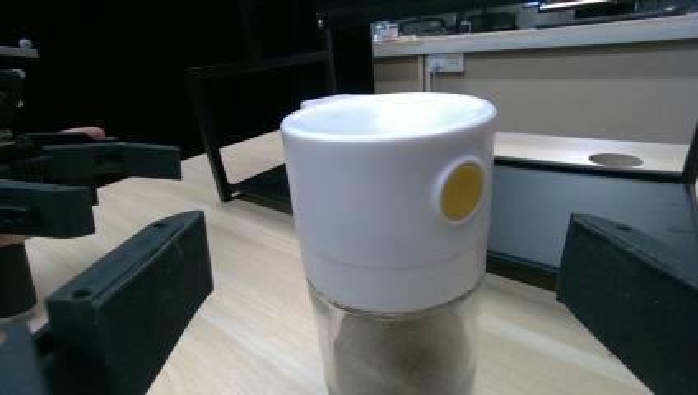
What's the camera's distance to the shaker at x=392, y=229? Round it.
The shaker at x=392, y=229 sits about 4 inches away.
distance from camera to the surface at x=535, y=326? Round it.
That's 8 inches.
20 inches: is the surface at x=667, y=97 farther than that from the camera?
Yes
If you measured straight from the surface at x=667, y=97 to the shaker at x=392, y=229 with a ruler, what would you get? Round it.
Around 64 inches, point to point.
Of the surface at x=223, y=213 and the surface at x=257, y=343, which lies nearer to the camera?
Should be the surface at x=257, y=343.
